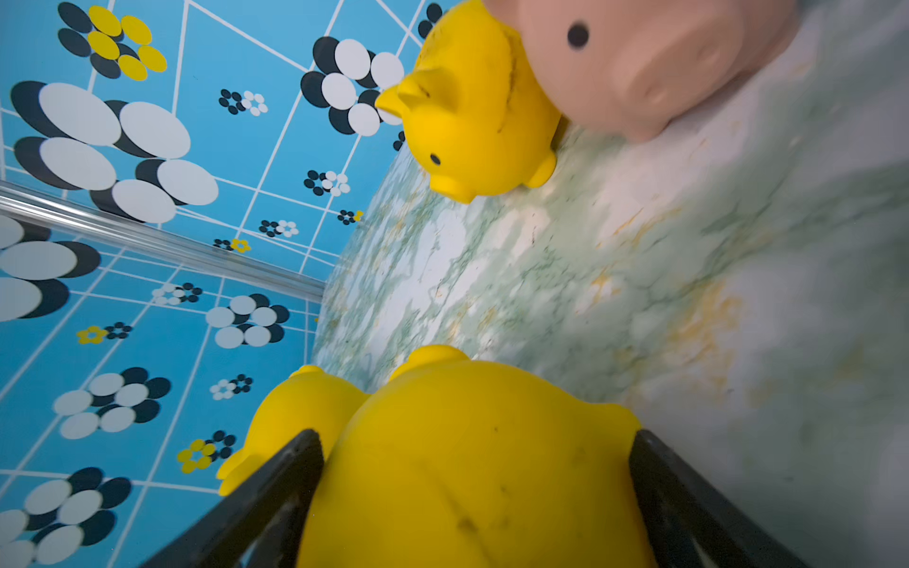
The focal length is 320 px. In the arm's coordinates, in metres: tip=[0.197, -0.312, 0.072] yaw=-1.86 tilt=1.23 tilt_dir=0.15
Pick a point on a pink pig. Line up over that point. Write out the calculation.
Pink pig: at (629, 62)
Going straight down, the gripper lands at: (469, 447)
Gap right in the picture ≈ 0.073 m
Gap up in the picture ≈ 0.112 m
Picture right, in the arm's axes = (cos(yaw), sin(yaw)) = (cos(-1.86), sin(-1.86)) = (-0.285, -0.958)
Picture up, in the arm's axes = (-sin(yaw), cos(yaw)) = (0.958, -0.285)
Move = gap right * picture right + gap up * picture up = 0.073 * (-0.285, -0.958) + 0.112 * (0.958, -0.285) = (0.086, -0.102) m
New position = tip + move = (0.197, -0.312) + (0.086, -0.102) = (0.283, -0.414) m
Distance to move = sqrt(0.086^2 + (-0.102)^2) = 0.133 m
Lined up before moving (within 0.02 m)? 0.133 >= 0.02, so no
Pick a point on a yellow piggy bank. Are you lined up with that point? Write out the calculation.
Yellow piggy bank: at (471, 105)
Going straight down, the gripper lands at: (469, 447)
Gap right in the picture ≈ 0.004 m
Gap up in the picture ≈ 0.156 m
Picture right, in the arm's axes = (cos(yaw), sin(yaw)) = (cos(-1.86), sin(-1.86)) = (-0.285, -0.958)
Picture up, in the arm's axes = (-sin(yaw), cos(yaw)) = (0.958, -0.285)
Move = gap right * picture right + gap up * picture up = 0.004 * (-0.285, -0.958) + 0.156 * (0.958, -0.285) = (0.148, -0.048) m
New position = tip + move = (0.197, -0.312) + (0.148, -0.048) = (0.345, -0.360) m
Distance to move = sqrt(0.148^2 + (-0.048)^2) = 0.156 m
Lined up (within 0.02 m)? 0.156 >= 0.02, so no
